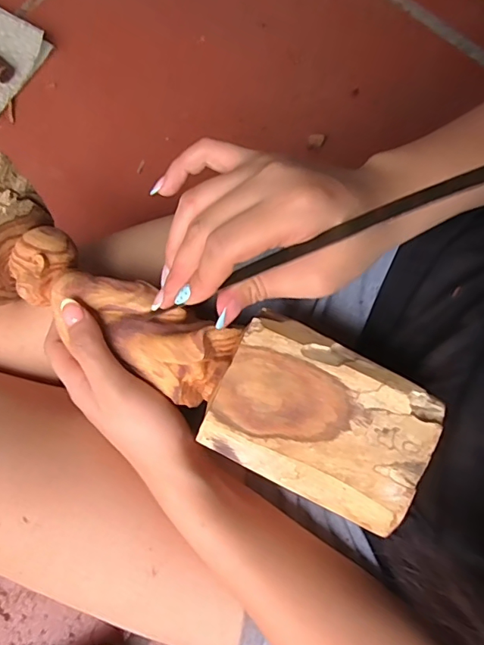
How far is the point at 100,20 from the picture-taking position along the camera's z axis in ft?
1.757

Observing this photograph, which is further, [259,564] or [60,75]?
[60,75]

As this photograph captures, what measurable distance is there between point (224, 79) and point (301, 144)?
0.386 ft

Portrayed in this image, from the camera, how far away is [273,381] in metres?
0.256

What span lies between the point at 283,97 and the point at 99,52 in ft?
0.711

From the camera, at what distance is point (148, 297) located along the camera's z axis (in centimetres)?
28.4

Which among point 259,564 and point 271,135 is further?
point 271,135

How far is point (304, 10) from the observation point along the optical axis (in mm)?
564

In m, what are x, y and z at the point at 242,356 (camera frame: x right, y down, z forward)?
(0.000, 0.018, 0.258)

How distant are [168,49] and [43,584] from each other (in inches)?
21.26

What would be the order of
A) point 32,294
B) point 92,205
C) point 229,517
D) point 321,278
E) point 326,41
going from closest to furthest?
1. point 321,278
2. point 229,517
3. point 32,294
4. point 92,205
5. point 326,41

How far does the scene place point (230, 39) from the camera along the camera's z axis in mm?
543

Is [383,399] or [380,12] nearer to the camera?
[383,399]

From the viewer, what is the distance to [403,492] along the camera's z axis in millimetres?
246

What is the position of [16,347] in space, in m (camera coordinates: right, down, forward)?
(-0.166, 0.019, 0.334)

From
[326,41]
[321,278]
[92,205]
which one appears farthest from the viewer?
[326,41]

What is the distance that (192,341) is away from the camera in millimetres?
263

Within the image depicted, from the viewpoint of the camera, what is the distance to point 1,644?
16.04 inches

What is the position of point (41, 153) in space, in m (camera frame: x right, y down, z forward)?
(-0.218, -0.183, 0.491)

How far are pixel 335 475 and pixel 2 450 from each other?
201mm

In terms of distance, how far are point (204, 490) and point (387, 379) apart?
0.119 m

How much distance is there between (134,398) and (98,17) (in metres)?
0.498

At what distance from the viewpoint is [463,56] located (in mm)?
585
